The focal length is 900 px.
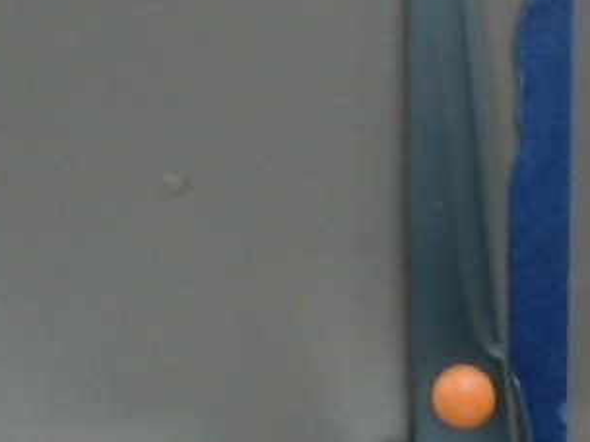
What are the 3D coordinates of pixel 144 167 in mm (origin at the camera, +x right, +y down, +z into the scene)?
(-23, -8, 144)

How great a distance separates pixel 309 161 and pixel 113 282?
3.7cm

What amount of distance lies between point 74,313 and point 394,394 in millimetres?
54

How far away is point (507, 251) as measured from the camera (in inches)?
5.60

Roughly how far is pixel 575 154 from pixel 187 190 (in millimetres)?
61

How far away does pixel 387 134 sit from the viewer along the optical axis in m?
0.140

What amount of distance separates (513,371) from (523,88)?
4.6 cm

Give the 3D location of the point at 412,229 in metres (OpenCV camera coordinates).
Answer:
(0.018, 0.001, 0.140)

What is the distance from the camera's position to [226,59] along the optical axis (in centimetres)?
14.0

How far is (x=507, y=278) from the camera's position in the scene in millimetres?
143

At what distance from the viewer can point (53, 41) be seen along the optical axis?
0.142 meters

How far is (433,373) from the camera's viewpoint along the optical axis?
142 millimetres

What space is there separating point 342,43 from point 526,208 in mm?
39

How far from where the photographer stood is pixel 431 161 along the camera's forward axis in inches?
5.43

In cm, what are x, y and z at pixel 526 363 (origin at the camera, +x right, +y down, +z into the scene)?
(3.8, 2.4, 14.6)

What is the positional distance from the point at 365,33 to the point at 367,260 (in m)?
0.036

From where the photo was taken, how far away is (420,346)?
142 millimetres

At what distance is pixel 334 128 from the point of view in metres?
0.140
